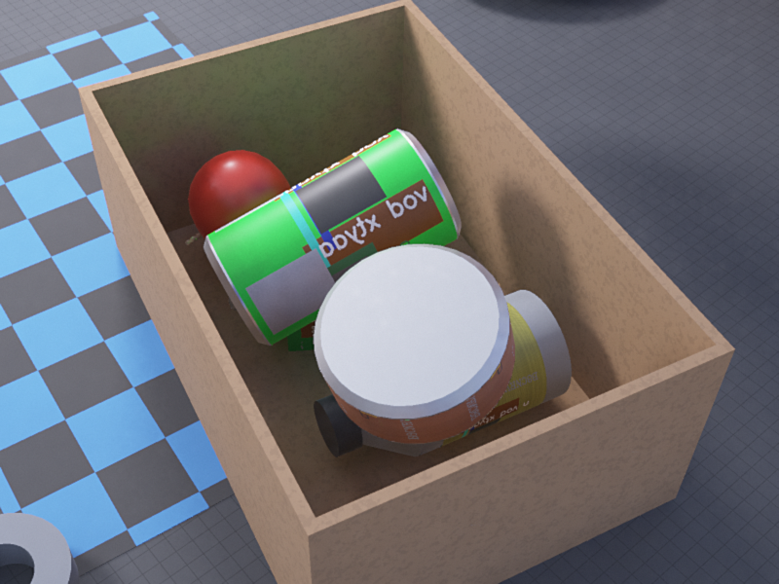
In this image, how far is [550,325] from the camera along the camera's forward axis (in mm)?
545

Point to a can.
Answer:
(329, 233)

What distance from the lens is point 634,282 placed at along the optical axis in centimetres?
50.5

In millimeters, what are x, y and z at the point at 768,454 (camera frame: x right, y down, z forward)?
(201, 86, 568)

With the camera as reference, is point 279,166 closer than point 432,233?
No

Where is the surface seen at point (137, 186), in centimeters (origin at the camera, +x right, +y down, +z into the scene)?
(-12.3, -5.1, 52.3)

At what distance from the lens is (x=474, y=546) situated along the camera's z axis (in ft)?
1.553

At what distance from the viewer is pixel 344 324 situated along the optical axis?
0.463 meters

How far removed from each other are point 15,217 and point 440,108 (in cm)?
27.7

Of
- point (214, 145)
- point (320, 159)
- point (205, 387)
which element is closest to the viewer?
point (205, 387)

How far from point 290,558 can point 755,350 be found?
1.017 feet

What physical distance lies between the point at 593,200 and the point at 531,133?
2.23 inches

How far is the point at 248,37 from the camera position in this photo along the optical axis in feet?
2.675

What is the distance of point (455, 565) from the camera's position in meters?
0.477

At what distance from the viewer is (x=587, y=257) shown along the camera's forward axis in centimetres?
53.7

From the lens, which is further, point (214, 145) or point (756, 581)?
point (214, 145)

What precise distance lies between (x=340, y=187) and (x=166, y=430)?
0.161m

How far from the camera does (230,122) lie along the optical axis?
632 mm
